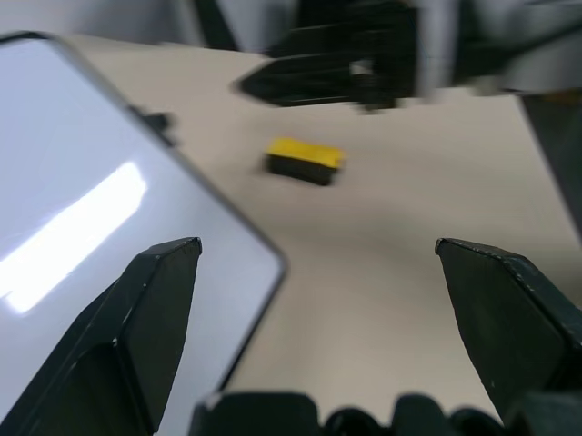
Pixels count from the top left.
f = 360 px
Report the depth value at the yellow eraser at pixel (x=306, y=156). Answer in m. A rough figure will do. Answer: About 0.33 m
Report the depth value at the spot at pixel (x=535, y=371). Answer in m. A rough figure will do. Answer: About 0.06 m
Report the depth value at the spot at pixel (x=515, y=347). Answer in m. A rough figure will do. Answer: About 0.07 m
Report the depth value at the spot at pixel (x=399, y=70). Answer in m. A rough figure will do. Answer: About 0.19 m
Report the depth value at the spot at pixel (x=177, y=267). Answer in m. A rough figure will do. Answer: About 0.08 m
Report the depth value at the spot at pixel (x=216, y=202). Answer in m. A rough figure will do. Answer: About 0.23 m
